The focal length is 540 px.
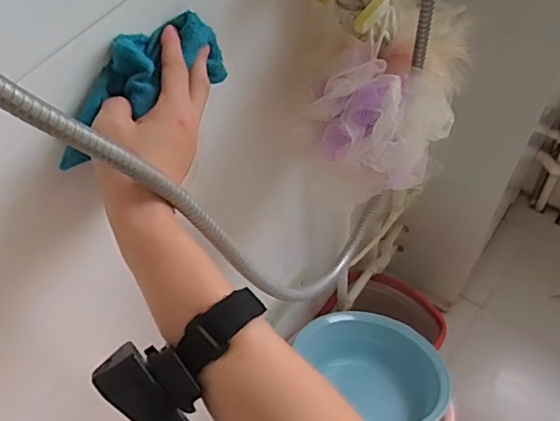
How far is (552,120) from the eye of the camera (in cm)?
133.2

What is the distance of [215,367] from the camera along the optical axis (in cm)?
31.9

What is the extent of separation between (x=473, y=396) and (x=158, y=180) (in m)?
1.24

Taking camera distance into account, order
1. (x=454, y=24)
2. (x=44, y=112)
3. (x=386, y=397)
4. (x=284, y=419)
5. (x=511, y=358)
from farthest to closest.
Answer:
(x=511, y=358), (x=386, y=397), (x=454, y=24), (x=284, y=419), (x=44, y=112)

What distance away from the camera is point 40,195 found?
385mm

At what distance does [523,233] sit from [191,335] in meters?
1.41

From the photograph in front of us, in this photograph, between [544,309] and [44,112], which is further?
[544,309]

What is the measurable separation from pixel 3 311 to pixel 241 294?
218mm

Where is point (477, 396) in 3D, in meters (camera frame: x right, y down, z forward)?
(0.488, 0.458, 1.328)

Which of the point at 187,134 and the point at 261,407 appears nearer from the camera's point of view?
the point at 261,407

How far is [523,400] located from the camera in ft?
4.17

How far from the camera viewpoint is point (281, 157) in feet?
2.07

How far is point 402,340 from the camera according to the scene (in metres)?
0.95

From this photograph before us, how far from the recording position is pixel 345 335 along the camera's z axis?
0.98m

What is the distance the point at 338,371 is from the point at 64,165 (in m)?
0.74

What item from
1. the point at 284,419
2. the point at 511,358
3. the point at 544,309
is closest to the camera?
the point at 284,419

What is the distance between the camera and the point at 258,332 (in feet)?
1.07

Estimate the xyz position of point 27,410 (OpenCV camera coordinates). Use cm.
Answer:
(-54.2, 43.0, 115.8)

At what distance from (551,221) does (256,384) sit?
1467 millimetres

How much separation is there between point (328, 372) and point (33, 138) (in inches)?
30.11

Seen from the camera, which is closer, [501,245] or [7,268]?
[7,268]

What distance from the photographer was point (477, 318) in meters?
1.41

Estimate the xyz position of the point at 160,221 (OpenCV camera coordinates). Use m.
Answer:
(-0.076, 0.007, 0.342)
